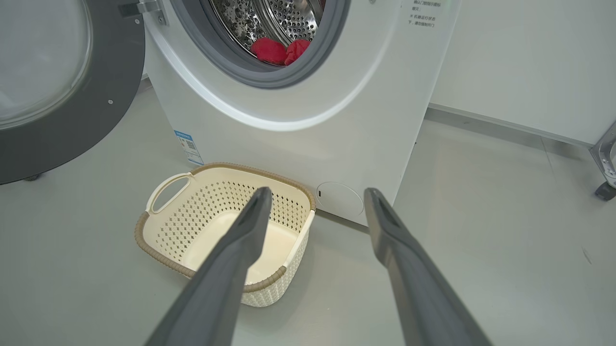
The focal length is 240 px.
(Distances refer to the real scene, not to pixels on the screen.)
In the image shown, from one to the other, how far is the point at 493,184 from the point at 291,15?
72.5cm

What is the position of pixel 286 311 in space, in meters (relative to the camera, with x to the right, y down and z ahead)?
(-0.037, 0.245, 0.408)

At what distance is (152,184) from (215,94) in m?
0.350

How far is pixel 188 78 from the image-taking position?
0.468m

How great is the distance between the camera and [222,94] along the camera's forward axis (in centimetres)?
47.1

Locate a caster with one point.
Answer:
[606,191]

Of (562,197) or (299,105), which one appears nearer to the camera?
(299,105)

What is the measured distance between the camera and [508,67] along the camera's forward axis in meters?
0.663

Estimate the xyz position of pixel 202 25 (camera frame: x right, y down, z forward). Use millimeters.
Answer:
(-187, -262, 415)

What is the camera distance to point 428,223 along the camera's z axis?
1.803 feet

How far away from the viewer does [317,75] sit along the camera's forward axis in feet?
1.175

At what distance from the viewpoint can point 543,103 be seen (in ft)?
2.210

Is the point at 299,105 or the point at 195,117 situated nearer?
the point at 299,105

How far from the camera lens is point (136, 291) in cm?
43.2

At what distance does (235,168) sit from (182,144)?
0.766 feet

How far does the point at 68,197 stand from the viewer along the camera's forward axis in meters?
0.609

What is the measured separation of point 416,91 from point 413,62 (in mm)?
35

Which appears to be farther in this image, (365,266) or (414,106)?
(365,266)

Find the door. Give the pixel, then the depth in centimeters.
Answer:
[72,134], 34.7 centimeters

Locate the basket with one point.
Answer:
(159, 250)
